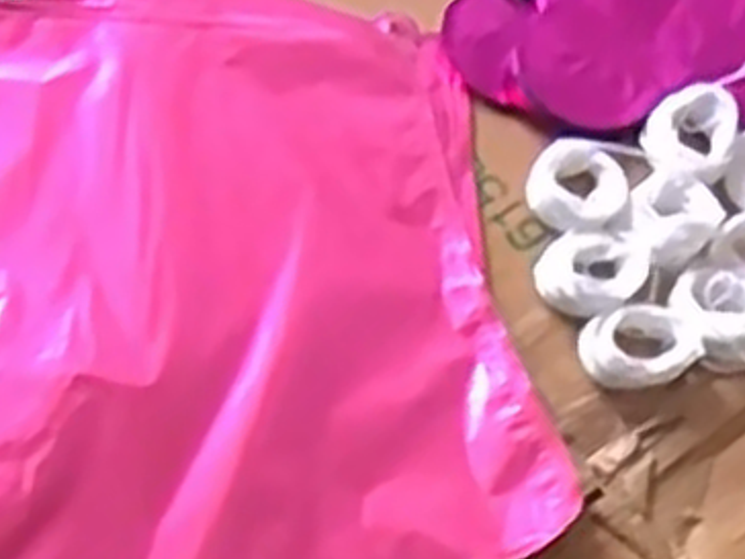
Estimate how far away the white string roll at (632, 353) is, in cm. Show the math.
Endpoints: (577, 349), (703, 349)
Actual size: about 3.3 cm
Size in the image = 703 - 577 = 126 px
Focal length: about 1410 px
Distance = focal length * actual size / size in the image = 1410 * 3.3 / 126 = 36.9 cm
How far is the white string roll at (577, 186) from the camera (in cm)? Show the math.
Endpoints: (525, 186), (631, 186)
Actual size: about 2.9 cm
Size in the image = 631 - 525 = 106 px
Distance = focal length * actual size / size in the image = 1410 * 2.9 / 106 = 38.6 cm
